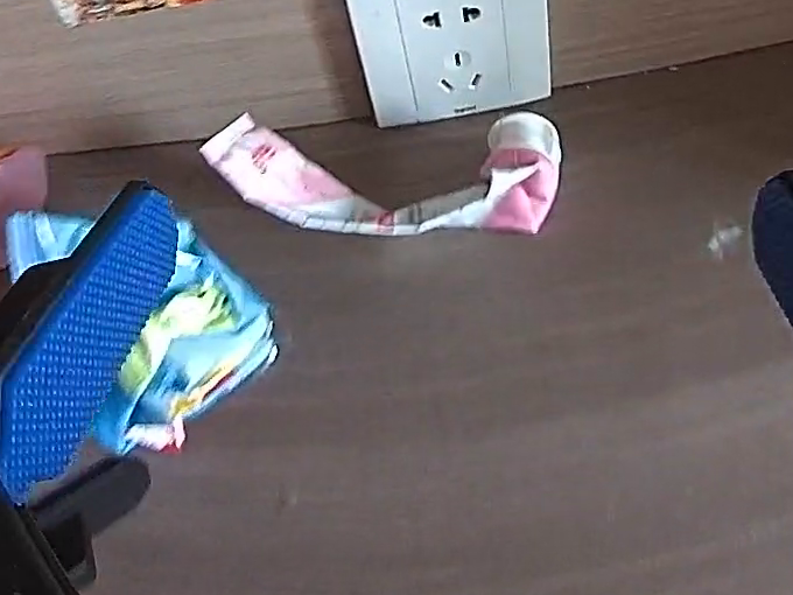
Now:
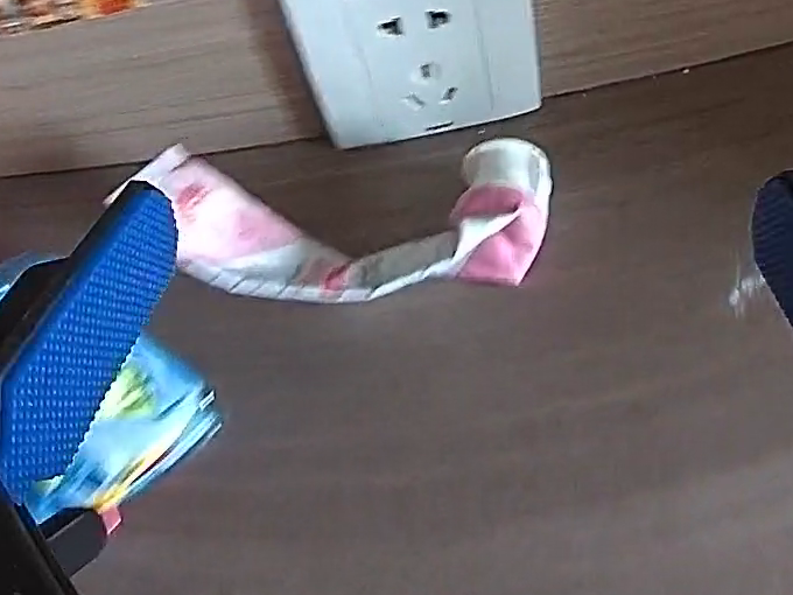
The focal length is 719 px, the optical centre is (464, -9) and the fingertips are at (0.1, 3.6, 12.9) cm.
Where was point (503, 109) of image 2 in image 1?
[519, 95]
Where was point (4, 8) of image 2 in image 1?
out of view
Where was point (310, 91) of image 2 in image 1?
[360, 75]
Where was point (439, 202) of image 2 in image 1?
[467, 166]
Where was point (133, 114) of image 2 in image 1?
[201, 93]
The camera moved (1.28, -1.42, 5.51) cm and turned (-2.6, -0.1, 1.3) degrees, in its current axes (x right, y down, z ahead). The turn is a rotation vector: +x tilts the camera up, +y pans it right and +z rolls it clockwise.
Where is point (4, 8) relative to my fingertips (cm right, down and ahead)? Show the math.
Match in image 1: out of view, so can't triangulate
Depth by eye ≈ 23.8 cm
Right of the camera ≈ -17.9 cm
Down from the camera ≈ 0.7 cm
From the fingertips = (right, down, depth) - fingertips = (-17.9, 0.7, 23.8) - (0.1, 3.6, 12.9) = (-18.0, -2.9, 10.9) cm
Between the fingers? no
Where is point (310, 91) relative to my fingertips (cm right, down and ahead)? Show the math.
Match in image 1: (360, 75)
Lens distortion: small
Without the rotation = (360, 75) rotated by (2.6, 0.1, -1.3) degrees = (363, 44)
Disparity in x = 363 - 310 = 53 px
Pixels from centre = 363 - 464 = -101 px
Depth = (focal length × move right - pixels from centre × move ahead) / disparity = (719 × 1.28 - (-101) × 5.51) / 53 = (920.32 - (-556.51)) / 53 = 1476.83 / 53 = 27.9 cm
Right of the camera ≈ -6.1 cm
Down from the camera ≈ 4.0 cm
From the fingertips = (right, down, depth) - fingertips = (-6.1, 4.0, 27.9) - (0.1, 3.6, 12.9) = (-6.2, 0.4, 15.0) cm
Between the fingers? no
